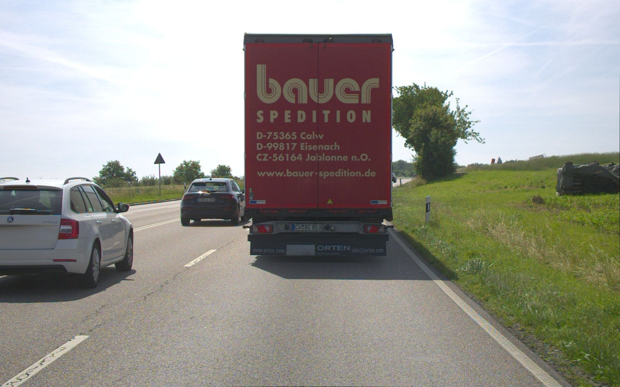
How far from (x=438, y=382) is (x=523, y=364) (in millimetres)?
1053

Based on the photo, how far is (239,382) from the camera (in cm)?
805

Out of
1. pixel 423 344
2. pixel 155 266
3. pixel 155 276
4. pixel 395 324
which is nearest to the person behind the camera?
pixel 423 344

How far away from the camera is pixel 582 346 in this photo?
9.44 meters

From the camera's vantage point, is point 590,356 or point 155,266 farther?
point 155,266

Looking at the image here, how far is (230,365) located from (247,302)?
4465 millimetres

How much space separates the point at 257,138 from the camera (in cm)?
1872

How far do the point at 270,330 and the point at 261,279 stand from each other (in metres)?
5.18

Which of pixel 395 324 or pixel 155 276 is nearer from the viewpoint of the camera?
pixel 395 324

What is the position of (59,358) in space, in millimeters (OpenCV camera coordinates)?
(-2063, 1391, 9184)

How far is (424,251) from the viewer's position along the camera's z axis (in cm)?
2214

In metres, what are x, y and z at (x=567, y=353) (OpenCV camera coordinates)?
(2.25, 1.42, 9.60)

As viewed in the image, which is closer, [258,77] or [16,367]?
[16,367]

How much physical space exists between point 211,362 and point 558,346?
10.2ft

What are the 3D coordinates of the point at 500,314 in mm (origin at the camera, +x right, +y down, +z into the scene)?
(2131, 1371, 12238)

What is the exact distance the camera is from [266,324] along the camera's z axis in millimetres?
11173

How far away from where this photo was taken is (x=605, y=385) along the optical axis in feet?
26.7

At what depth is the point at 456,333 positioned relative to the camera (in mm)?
10649

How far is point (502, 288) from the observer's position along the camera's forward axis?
45.0ft

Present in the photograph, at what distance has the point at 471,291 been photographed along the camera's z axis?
48.0ft

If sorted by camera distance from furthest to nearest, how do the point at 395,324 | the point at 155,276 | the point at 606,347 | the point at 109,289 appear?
the point at 155,276 → the point at 109,289 → the point at 395,324 → the point at 606,347

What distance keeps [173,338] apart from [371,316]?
2.50 m

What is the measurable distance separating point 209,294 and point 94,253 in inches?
62.0
